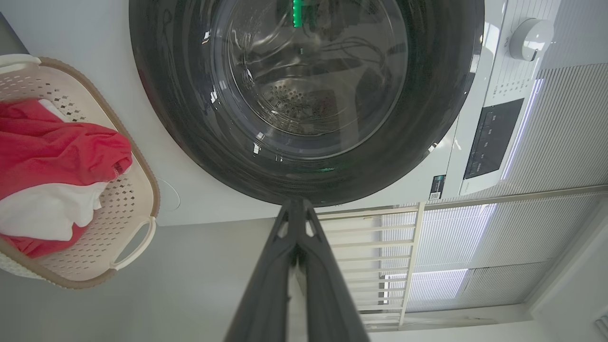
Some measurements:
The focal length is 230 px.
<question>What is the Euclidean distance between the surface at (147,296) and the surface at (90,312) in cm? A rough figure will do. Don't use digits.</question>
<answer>seventeen centimetres</answer>
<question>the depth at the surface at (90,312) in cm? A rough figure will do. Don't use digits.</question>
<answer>forty-four centimetres</answer>
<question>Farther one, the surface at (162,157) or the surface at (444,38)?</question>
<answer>the surface at (162,157)</answer>
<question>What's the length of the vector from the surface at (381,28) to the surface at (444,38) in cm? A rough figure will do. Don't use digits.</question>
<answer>nine centimetres</answer>
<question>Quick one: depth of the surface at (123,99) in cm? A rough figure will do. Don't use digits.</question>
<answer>forty-one centimetres</answer>
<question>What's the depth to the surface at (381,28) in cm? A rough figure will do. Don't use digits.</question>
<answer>thirty-three centimetres</answer>
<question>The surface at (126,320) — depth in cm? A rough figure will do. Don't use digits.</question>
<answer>fifty-three centimetres</answer>
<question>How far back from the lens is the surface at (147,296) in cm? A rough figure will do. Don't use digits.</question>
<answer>sixty-one centimetres</answer>
